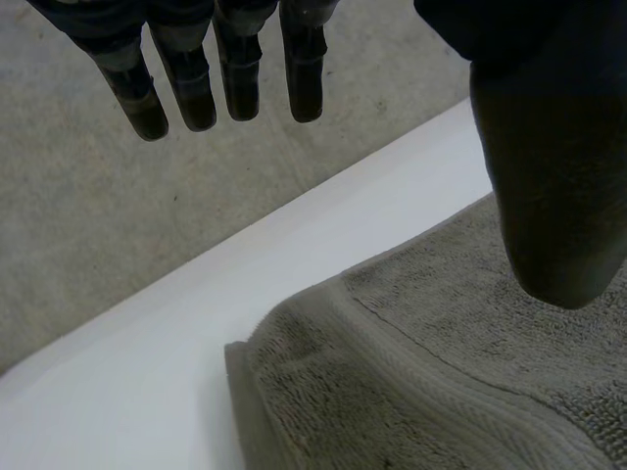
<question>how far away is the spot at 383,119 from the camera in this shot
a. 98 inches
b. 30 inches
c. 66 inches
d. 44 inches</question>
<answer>b</answer>
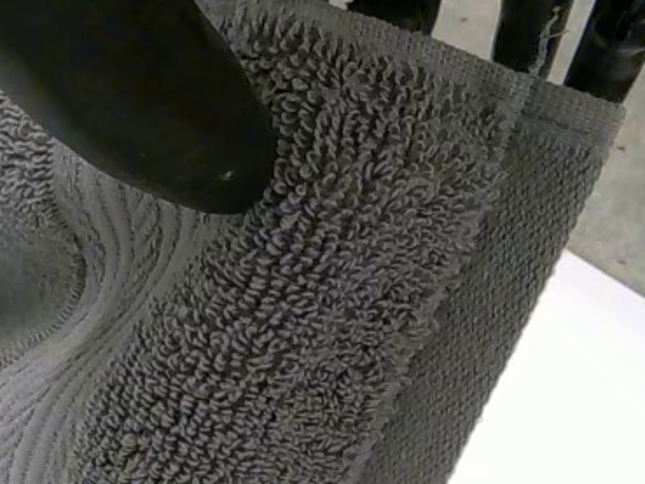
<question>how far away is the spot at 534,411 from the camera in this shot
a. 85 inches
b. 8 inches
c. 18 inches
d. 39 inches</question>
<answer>c</answer>
